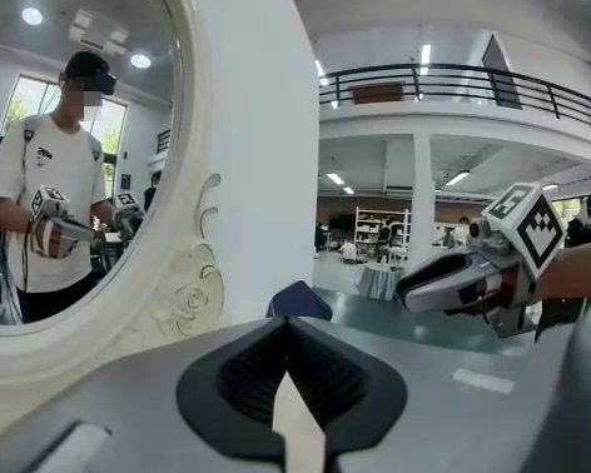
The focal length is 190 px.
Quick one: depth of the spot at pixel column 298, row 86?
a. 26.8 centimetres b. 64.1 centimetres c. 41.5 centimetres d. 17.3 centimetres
b.
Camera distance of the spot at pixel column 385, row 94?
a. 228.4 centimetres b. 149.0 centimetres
a.
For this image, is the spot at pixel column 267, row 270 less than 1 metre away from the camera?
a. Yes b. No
a.
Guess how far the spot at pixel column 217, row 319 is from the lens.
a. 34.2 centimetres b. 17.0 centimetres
a.
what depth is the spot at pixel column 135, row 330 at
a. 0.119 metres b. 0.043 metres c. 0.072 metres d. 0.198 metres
d.
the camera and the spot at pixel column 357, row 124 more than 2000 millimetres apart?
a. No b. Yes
b.
